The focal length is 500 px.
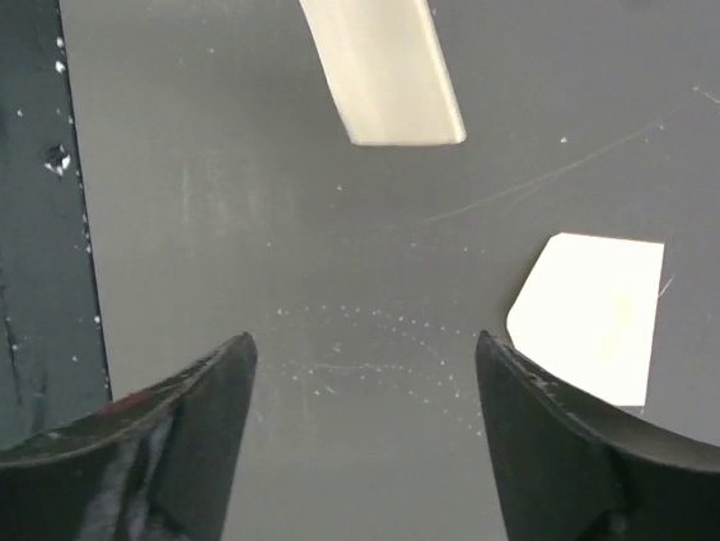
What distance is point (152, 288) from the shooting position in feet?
1.276

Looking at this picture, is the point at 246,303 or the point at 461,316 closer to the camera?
the point at 246,303

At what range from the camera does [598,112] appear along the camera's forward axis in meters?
0.453

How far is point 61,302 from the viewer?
0.375 metres

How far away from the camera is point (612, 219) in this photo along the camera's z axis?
1.517ft

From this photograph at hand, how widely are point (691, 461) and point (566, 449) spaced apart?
0.020 meters

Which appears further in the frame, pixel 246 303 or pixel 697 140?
pixel 697 140

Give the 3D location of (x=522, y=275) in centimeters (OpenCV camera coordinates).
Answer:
(14.8, 0.5, 44.8)

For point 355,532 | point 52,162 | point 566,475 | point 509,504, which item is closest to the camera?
point 566,475

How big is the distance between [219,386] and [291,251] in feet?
0.961

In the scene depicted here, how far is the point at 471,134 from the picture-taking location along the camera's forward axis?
43.1cm

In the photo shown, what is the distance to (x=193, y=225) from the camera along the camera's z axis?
392mm

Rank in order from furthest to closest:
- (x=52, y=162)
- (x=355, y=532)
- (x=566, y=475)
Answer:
(x=355, y=532) → (x=52, y=162) → (x=566, y=475)

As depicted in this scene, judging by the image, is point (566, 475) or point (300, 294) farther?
point (300, 294)

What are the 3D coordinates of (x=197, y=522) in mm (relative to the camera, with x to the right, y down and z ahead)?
(-35, 55, 107)

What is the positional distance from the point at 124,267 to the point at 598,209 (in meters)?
0.414

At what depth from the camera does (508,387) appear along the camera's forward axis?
12.3 centimetres

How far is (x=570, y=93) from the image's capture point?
17.59 inches

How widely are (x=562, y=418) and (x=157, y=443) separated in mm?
74

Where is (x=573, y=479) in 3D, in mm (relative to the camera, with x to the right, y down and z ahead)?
(36, 35, 81)

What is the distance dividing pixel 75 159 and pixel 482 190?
1.062 ft

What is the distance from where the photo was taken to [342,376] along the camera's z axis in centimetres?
42.2

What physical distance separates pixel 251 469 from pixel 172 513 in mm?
344
